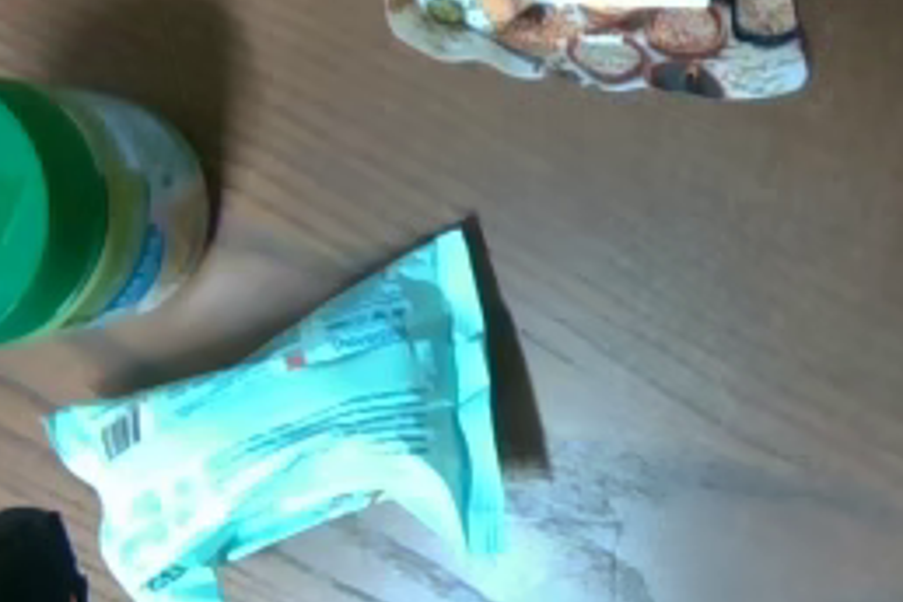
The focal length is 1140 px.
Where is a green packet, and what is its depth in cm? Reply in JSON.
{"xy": [341, 421], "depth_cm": 28.6}
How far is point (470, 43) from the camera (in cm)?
29.2
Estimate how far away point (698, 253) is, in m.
0.322
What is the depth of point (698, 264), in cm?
32.2
